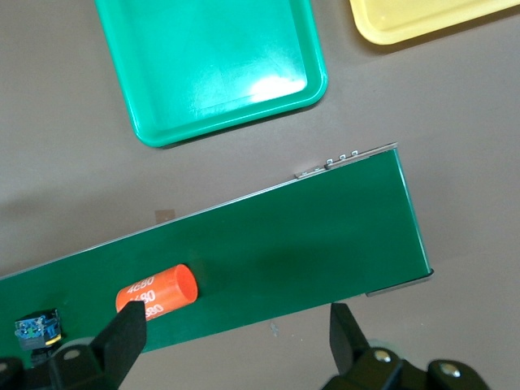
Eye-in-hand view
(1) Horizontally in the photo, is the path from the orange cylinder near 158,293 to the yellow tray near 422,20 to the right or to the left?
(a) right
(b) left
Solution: a
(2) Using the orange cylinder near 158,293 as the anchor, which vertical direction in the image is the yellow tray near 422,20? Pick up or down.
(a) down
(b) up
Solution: b
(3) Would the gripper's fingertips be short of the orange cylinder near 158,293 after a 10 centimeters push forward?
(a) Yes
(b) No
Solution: a
